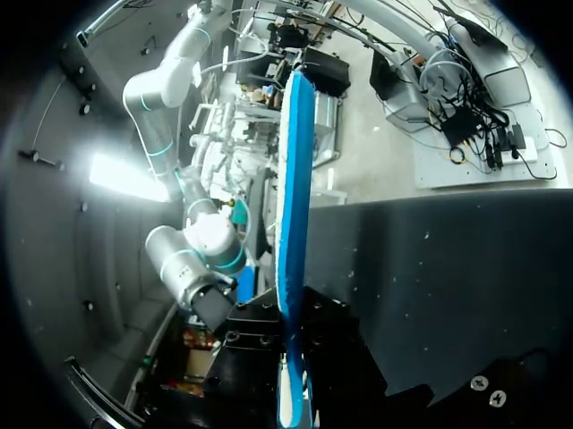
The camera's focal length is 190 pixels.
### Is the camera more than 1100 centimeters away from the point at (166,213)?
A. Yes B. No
B

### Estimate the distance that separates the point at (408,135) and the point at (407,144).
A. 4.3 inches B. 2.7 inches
A

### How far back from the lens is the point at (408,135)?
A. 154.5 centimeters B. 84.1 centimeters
B

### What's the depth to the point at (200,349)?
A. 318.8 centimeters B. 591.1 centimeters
A

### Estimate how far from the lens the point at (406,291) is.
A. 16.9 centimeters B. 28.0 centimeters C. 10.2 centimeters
A

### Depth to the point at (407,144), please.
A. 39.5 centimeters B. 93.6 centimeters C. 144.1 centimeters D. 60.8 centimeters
B

